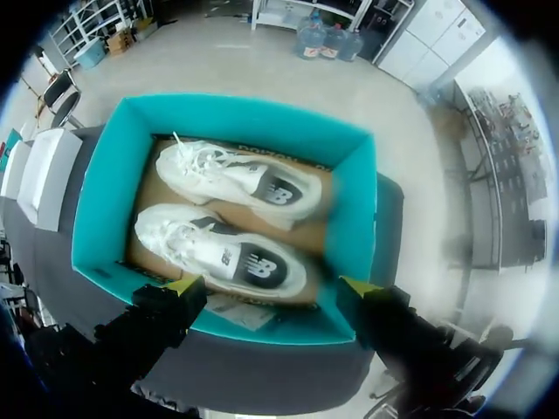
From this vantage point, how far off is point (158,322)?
2.1 in
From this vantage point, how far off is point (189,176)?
9.8 in
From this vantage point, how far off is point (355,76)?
58.1 in
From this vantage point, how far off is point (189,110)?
9.0 in
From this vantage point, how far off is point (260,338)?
6.4 in
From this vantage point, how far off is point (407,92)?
63.4 in
